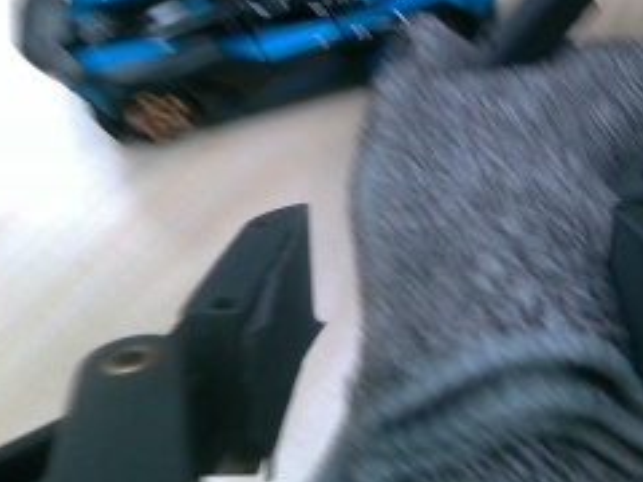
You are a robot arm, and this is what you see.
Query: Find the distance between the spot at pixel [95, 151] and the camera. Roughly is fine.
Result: 19 cm
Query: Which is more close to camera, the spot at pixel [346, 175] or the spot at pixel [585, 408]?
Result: the spot at pixel [585, 408]
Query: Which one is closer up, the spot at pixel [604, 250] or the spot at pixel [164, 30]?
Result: the spot at pixel [604, 250]
